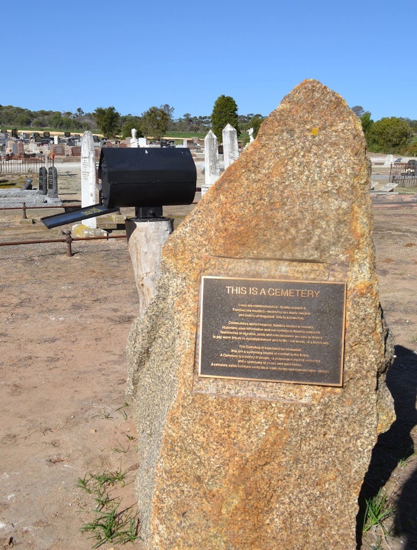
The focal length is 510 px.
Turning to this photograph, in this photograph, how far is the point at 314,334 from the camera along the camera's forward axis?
2.58m

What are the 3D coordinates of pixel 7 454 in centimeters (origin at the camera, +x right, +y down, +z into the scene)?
(-138, 123, 353)

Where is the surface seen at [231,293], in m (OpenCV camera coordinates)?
(0.12, 0.09, 2.60)

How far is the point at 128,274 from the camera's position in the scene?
8188 mm

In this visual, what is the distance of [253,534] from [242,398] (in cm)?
70

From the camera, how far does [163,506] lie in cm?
261

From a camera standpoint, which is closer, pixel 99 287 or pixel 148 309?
pixel 148 309

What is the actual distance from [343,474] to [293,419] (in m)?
0.39

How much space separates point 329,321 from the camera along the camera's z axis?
2.56 m

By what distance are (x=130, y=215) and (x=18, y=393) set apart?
1004cm

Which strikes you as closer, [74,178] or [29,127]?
[74,178]

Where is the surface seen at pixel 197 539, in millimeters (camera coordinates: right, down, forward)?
(-57, 1339, 2598)

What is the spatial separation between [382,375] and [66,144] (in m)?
44.6

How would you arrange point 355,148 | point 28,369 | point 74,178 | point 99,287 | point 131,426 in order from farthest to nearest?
point 74,178
point 99,287
point 28,369
point 131,426
point 355,148

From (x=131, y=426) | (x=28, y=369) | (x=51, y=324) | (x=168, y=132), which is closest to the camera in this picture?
(x=131, y=426)

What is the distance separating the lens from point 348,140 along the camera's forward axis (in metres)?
2.52

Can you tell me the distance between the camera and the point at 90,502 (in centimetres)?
310

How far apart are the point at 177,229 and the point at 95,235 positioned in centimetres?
859

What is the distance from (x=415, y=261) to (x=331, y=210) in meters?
7.25

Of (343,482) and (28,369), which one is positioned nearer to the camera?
(343,482)

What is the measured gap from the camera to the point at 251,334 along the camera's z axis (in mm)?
2613

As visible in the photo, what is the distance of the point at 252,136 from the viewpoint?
41312 millimetres

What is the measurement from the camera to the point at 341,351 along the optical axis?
256 centimetres
